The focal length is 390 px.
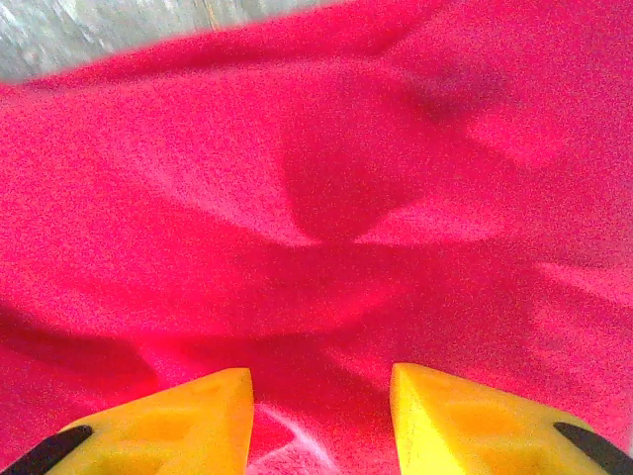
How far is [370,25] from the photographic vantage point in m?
0.09

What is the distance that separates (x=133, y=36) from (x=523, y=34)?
3.89 inches

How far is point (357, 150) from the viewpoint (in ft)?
0.32

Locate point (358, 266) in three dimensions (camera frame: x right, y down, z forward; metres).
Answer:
(0.011, 0.008, 0.105)

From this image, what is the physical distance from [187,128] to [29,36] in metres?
0.06

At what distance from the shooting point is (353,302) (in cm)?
10.6

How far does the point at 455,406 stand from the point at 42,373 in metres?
0.11

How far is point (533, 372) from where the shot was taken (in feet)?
0.35

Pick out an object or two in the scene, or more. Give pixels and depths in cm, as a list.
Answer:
- t-shirt [326, 198]: 9.9 cm

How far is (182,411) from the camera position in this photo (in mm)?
71

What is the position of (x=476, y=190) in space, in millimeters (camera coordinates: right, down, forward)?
(40, -12, 98)

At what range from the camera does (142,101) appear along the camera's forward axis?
0.312 ft

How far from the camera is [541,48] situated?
0.293ft

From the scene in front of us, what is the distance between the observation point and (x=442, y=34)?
91 millimetres

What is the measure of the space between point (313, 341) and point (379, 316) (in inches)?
0.78
